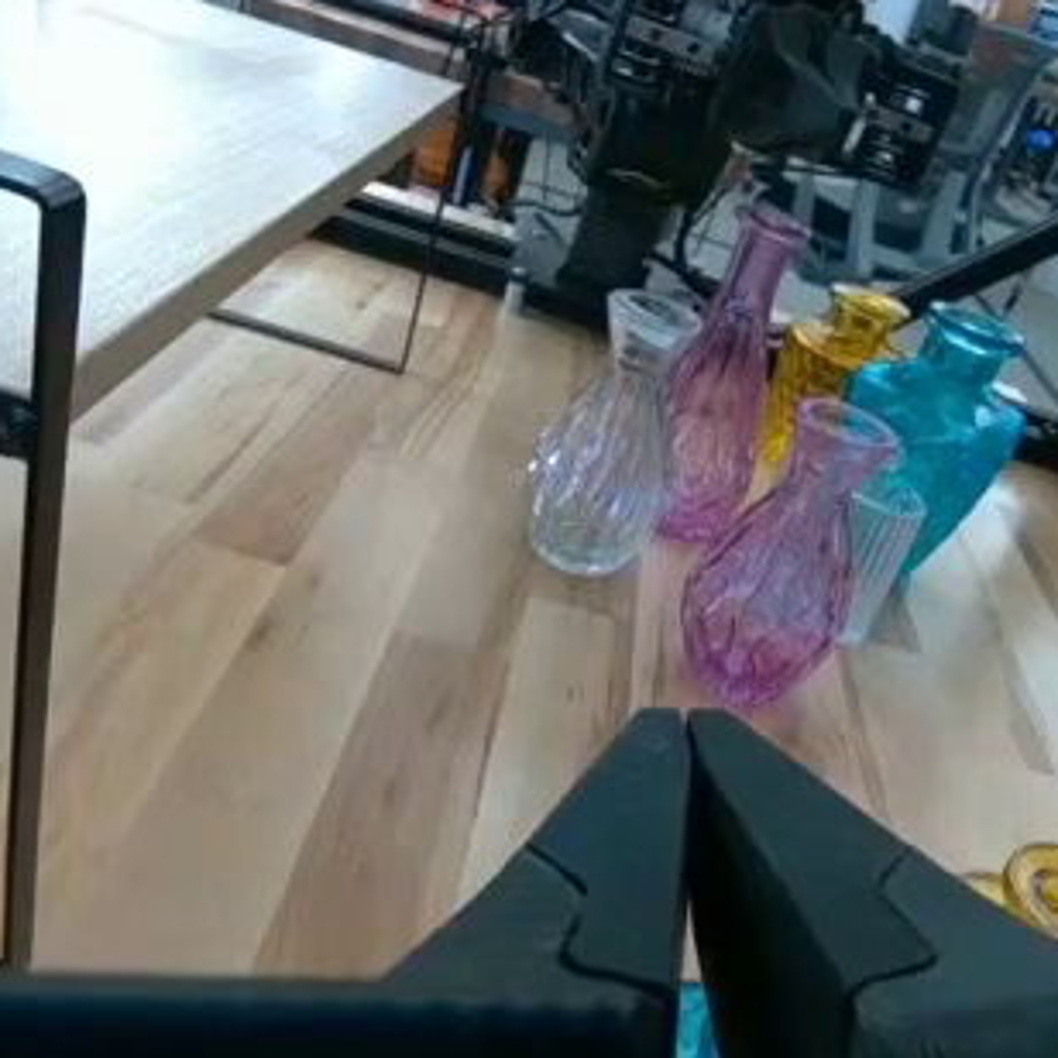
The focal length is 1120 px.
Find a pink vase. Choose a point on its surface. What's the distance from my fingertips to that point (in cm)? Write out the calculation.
Where the fingertips would meet: at (697, 760), depth: about 11.0 cm
Pink vase: at (767, 585), depth: about 39.8 cm
Ahead = object depth - fingertip depth = 39.8 - 11.0 = 28.8 cm
Right of the fingertips: about 5.2 cm
Down from the fingertips: about -1.2 cm
Straight-line distance = sqrt(ahead^2 + right^2 + down^2) = sqrt(28.8^2 + 5.2^2 + (-1.2)^2) = 29.3 cm
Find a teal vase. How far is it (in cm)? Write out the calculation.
Pixel: (956, 424)
Edge pixels: (869, 364), (988, 483)
Size in pixels = sqrt((988 - 869)^2 + (483 - 364)^2) = 168 px
Physical size: about 7.8 cm
Depth = focal length * physical size / size in pixels = 1120 * 7.8 / 168 = 52.0 cm
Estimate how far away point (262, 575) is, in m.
0.400
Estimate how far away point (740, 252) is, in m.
0.473
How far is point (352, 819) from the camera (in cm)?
31.5
